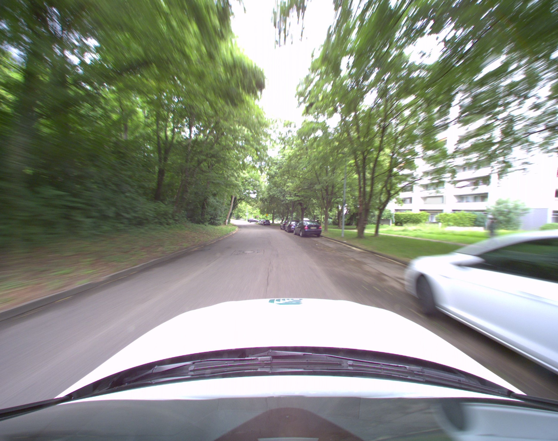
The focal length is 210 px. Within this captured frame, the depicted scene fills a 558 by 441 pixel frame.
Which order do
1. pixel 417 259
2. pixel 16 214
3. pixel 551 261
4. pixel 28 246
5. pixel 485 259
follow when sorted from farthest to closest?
pixel 16 214 > pixel 28 246 > pixel 417 259 > pixel 485 259 > pixel 551 261

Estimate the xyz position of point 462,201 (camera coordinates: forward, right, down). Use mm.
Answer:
(37891, 32558, -3262)

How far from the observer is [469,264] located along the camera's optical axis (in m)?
2.58

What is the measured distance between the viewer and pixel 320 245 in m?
11.8

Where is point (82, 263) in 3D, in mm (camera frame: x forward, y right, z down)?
(5689, -5468, 1173)

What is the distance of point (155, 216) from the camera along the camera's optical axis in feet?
39.1

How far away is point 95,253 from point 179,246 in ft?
13.3

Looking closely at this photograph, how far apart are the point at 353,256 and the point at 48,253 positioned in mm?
9294

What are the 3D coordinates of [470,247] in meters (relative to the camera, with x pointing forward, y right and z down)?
(2.68, 2.41, 0.35)

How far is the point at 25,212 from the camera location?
571 cm

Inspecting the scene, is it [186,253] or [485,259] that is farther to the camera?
[186,253]

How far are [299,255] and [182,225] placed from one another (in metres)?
11.2

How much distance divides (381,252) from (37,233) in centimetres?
1123

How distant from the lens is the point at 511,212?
1008 inches

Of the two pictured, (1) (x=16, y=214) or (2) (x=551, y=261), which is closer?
(2) (x=551, y=261)

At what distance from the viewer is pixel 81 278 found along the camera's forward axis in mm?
4943

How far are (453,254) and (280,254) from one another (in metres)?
6.79

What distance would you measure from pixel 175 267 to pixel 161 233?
19.2 feet

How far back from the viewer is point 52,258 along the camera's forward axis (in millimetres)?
5354

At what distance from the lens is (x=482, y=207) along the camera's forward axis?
33.0 meters

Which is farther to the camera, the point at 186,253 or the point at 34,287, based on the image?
the point at 186,253

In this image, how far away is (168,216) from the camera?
44.8 ft

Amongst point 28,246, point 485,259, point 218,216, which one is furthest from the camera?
point 218,216
